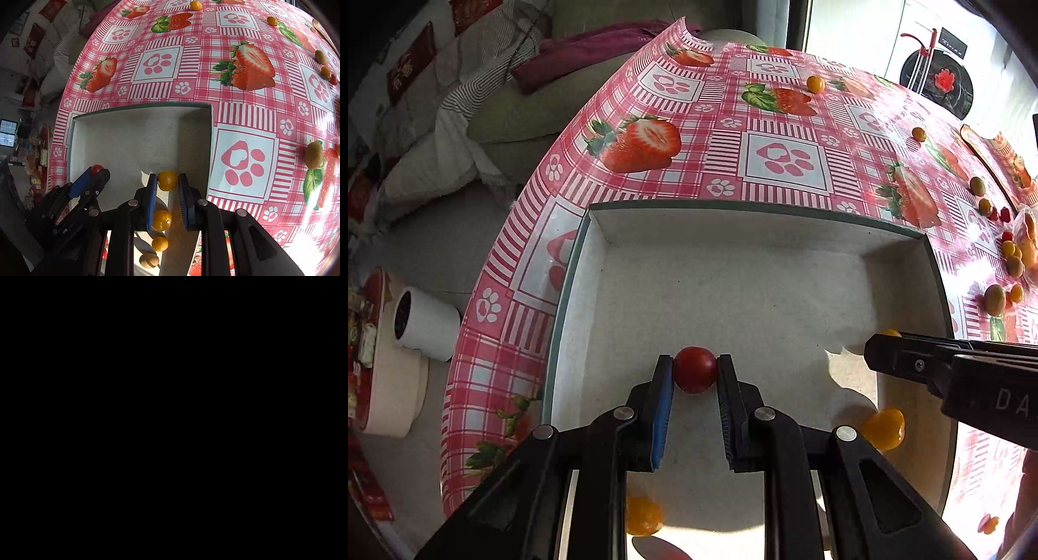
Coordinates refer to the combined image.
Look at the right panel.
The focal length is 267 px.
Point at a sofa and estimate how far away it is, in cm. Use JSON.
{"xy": [520, 112], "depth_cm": 52.9}
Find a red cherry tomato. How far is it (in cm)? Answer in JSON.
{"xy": [694, 375], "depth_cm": 11.3}
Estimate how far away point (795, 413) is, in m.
0.118
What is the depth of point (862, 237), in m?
0.134
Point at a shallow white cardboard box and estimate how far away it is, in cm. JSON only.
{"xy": [736, 242], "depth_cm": 14.8}
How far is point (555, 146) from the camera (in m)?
0.128
